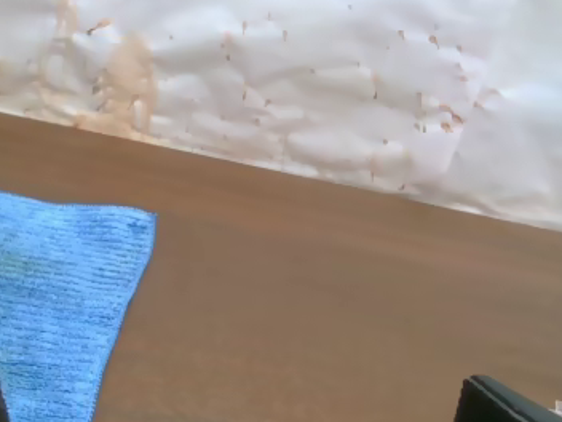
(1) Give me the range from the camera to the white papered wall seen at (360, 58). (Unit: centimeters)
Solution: 58.4 centimeters or so.
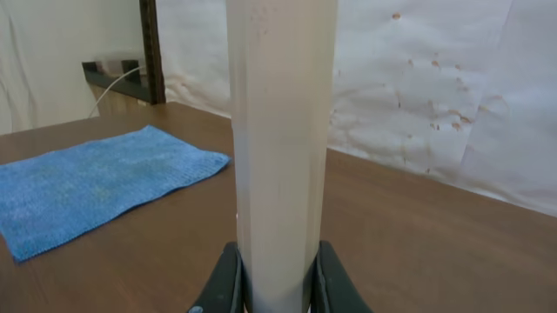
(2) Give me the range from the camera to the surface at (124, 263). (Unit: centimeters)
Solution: 29.9 centimeters or so.
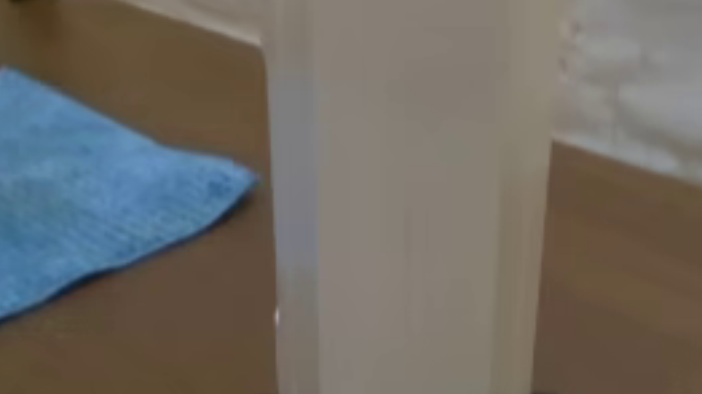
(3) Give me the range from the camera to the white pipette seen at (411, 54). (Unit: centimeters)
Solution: 6.3 centimeters or so.
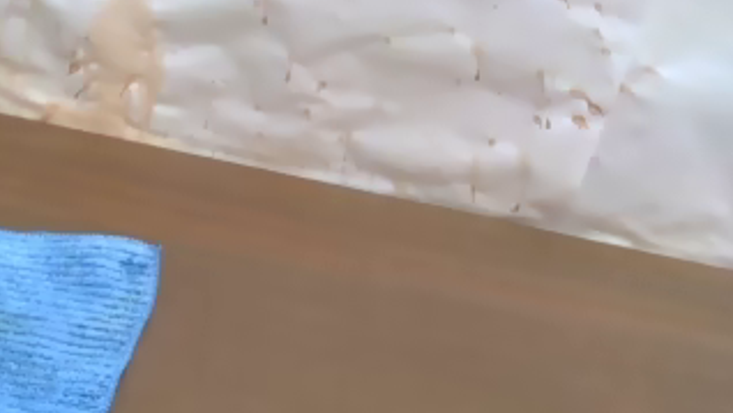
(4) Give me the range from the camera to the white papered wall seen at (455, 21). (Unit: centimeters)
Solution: 59.4 centimeters or so.
